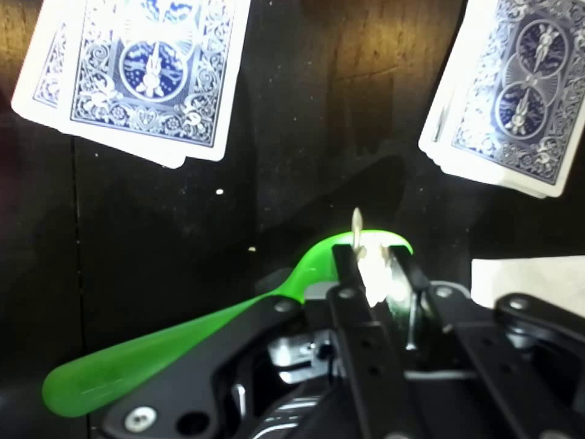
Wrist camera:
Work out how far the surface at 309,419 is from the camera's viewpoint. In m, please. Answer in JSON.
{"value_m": 0.085}

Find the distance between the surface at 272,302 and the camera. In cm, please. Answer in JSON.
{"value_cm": 12.0}

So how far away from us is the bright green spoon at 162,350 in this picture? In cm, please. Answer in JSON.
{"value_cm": 18.3}

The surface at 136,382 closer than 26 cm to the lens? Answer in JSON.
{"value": true}

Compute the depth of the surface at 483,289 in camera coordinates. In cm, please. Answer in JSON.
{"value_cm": 20.5}

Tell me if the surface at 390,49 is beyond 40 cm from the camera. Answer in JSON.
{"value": false}

